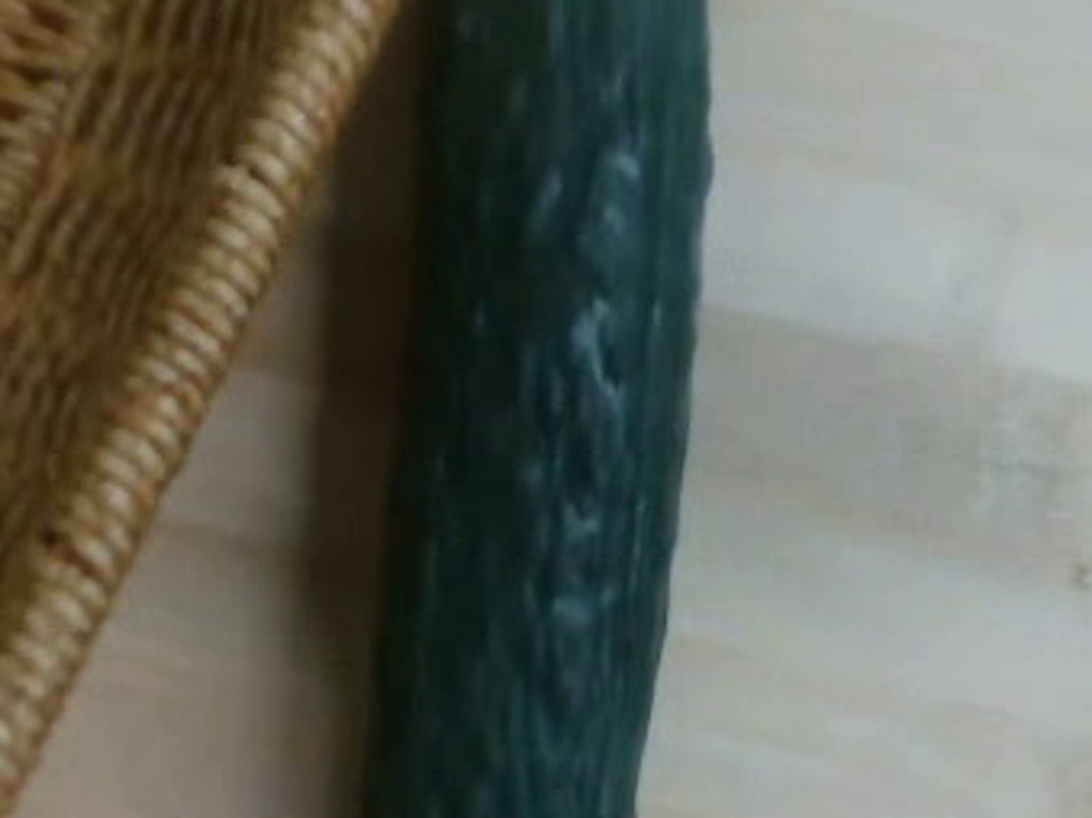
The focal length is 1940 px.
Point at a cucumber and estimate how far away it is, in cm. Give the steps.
Location: (536, 478)
Opposite edges: (394, 473), (677, 497)
Span in pixels = √((677 - 394)² + (497 - 473)²) = 284 px
Physical span ≈ 3.6 cm
Depth = focal length · physical span / span in pixels = 1940 · 3.6 / 284 = 24.6 cm
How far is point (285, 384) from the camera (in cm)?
27.6
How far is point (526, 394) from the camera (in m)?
0.240
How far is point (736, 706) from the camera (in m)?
0.269
